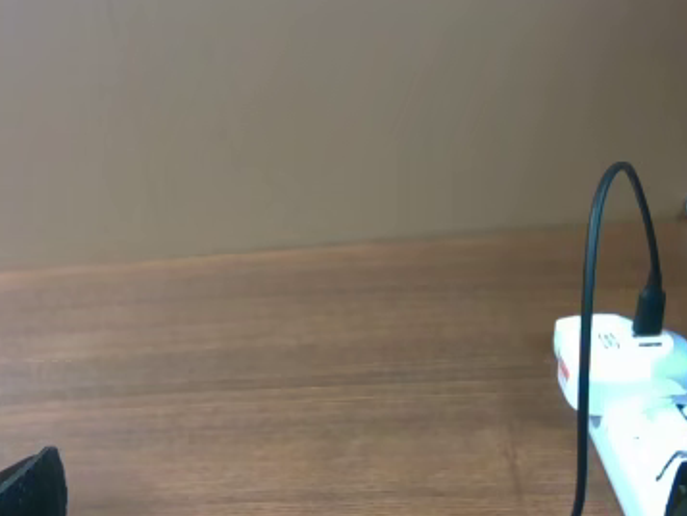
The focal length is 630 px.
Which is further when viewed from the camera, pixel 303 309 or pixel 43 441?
pixel 303 309

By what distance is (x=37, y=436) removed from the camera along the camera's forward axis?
0.409 m

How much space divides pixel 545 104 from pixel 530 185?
7.9cm

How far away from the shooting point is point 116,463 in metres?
0.377

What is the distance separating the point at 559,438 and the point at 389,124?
1.096ft

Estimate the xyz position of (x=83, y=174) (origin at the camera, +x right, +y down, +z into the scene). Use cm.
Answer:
(-25.1, -8.1, 61.3)

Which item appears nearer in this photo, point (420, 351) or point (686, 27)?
point (420, 351)

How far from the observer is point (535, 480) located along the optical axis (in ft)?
1.084

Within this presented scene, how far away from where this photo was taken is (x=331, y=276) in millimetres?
572

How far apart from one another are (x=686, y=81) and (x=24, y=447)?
0.611 metres

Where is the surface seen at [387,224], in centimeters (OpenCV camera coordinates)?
(4.5, -3.4, 62.9)

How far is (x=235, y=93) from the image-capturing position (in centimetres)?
57.5

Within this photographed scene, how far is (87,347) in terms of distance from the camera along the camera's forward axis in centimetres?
50.3

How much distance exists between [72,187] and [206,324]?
0.221m

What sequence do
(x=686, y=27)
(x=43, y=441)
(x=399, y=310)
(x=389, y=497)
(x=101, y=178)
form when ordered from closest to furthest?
1. (x=389, y=497)
2. (x=43, y=441)
3. (x=399, y=310)
4. (x=686, y=27)
5. (x=101, y=178)

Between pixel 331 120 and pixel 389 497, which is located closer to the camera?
pixel 389 497

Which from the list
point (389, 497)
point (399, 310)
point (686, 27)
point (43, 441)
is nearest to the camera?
point (389, 497)

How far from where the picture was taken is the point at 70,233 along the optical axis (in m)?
0.641

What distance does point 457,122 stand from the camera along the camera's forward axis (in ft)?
1.912

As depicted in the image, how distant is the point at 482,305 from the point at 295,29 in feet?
0.944

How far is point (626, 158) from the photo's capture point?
59.4 centimetres

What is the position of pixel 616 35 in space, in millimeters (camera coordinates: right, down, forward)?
(244, -198, 545)

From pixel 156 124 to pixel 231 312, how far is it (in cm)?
19.7
